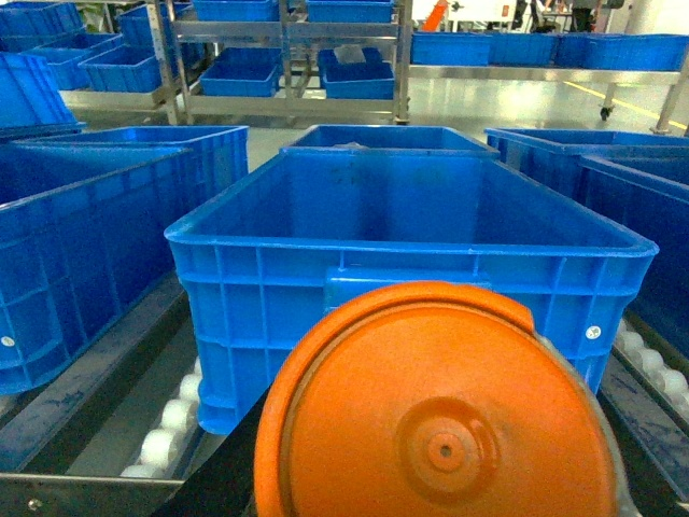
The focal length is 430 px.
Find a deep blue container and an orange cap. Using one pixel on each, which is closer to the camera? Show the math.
Deep blue container: at (460, 209), depth ≈ 67.5 cm
Orange cap: at (401, 419), depth ≈ 7.7 cm
Compare the depths: 7.7 < 67.5
Closer: orange cap
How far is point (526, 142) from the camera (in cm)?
83.4
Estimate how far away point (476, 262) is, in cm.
26.3
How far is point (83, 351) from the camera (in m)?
0.424
